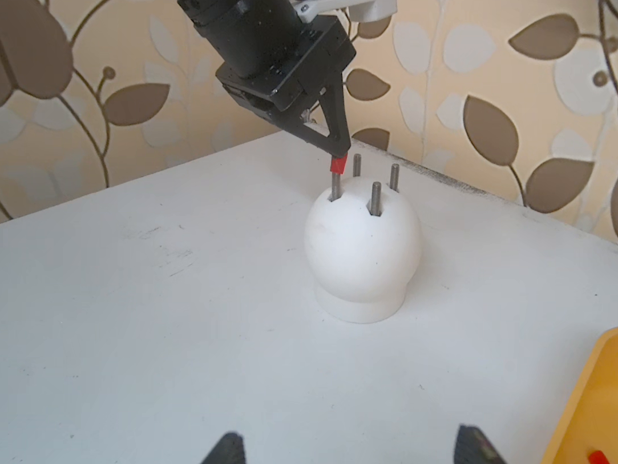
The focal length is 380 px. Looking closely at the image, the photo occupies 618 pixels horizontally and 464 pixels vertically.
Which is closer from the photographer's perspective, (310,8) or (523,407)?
(310,8)

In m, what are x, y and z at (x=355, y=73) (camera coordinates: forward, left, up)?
(0.701, -0.090, 0.271)

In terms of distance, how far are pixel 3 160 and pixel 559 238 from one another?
772 mm

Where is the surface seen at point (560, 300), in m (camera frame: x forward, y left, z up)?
(0.392, -0.275, -0.070)

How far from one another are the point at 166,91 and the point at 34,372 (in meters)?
0.470

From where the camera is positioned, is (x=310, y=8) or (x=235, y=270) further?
(x=235, y=270)

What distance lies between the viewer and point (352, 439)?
0.944 ft

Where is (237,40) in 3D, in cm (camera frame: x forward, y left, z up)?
(24.9, 4.3, 11.3)

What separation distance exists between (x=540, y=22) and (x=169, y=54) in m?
0.556

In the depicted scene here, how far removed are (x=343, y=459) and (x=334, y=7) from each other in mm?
304

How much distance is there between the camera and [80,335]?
1.261 feet

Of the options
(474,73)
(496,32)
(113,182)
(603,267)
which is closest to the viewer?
(603,267)

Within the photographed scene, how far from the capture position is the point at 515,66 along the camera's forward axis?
49.0 centimetres

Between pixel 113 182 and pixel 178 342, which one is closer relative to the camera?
pixel 178 342

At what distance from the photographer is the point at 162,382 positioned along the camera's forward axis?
33.8 centimetres

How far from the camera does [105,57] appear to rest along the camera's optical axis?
0.609 meters

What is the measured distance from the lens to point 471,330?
0.364 m

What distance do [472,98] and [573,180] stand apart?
0.577 feet

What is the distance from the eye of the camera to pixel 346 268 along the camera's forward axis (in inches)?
13.17

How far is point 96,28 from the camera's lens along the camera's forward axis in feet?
1.925

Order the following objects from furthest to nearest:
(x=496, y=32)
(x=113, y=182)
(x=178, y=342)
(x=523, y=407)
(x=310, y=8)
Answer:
(x=113, y=182)
(x=496, y=32)
(x=178, y=342)
(x=523, y=407)
(x=310, y=8)

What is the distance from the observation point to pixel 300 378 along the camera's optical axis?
13.12 inches

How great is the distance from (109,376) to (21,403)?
0.207 ft
